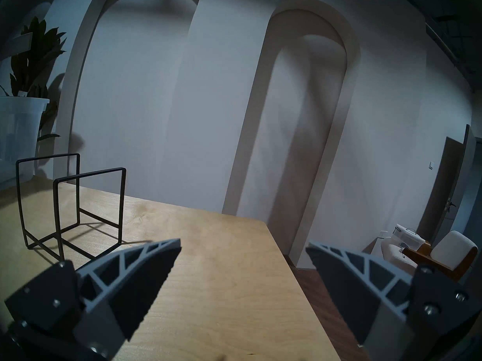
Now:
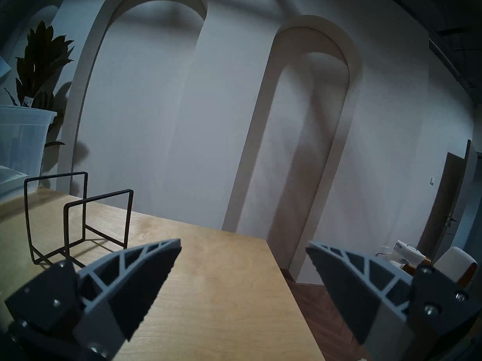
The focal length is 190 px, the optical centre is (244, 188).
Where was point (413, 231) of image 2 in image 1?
[413, 215]
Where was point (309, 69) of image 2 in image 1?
[306, 52]
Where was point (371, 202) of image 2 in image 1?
[370, 186]
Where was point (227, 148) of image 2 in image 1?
[224, 133]
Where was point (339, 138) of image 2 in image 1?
[337, 122]
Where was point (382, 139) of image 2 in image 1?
[381, 123]
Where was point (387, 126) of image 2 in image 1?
[386, 109]
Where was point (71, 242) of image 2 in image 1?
[65, 225]
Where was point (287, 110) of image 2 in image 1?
[284, 94]
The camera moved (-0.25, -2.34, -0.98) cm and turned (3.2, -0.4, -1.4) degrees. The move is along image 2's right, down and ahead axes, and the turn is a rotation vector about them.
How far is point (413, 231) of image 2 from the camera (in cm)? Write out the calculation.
In image 1: (413, 215)
Lens distortion: too large to triangulate
Depth by eye ≈ 209.6 cm
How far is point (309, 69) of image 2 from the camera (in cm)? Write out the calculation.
In image 1: (306, 52)
Lens distortion: too large to triangulate
Depth by eye ≈ 148.3 cm
